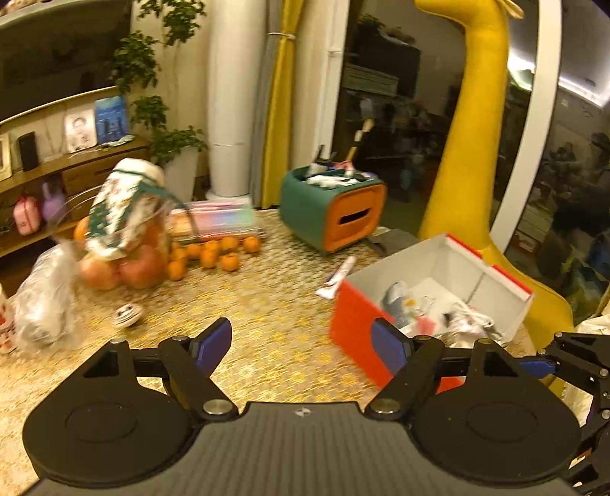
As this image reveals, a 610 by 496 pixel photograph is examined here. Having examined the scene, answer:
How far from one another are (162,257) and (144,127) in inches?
55.58

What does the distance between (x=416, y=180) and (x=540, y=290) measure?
6.852 feet

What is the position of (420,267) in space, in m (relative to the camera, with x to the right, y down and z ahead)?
(0.219, 0.025, 0.499)

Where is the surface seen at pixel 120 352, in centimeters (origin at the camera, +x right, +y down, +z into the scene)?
(-6.5, 3.5, 8.3)

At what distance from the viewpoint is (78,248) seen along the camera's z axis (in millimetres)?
406

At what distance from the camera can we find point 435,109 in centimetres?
224.9

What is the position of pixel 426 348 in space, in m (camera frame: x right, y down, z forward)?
(0.044, 0.033, 0.090)

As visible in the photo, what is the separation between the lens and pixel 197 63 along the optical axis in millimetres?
1360

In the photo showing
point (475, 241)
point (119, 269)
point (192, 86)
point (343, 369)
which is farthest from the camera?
point (192, 86)

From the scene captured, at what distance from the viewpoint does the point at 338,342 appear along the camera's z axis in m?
0.400

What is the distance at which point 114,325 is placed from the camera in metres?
0.375

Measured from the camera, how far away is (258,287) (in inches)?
19.37

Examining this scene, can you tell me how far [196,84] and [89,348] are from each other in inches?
65.03

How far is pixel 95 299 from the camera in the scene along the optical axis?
1.341ft

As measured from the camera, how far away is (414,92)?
2.082 meters

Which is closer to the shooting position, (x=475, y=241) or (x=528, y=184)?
(x=475, y=241)

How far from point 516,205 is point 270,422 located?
1210 mm

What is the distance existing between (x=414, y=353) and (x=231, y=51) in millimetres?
1689

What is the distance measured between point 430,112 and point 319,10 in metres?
1.601

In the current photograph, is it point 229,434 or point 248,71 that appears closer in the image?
point 229,434

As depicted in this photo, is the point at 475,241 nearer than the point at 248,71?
Yes

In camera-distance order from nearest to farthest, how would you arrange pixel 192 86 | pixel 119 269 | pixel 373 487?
pixel 373 487 < pixel 119 269 < pixel 192 86

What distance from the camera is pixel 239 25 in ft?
3.802
